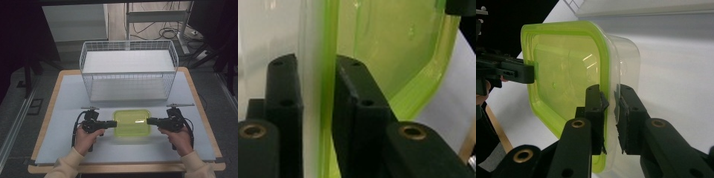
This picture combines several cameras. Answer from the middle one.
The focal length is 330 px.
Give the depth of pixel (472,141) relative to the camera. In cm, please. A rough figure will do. Looks like 38 cm.
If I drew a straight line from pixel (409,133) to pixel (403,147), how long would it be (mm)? Close to 8 mm.
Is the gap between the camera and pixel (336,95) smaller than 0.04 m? No.
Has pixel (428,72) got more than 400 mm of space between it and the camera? No.
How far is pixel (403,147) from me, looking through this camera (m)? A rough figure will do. 0.07 m, roughly.
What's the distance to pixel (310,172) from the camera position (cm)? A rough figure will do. Around 11 cm.
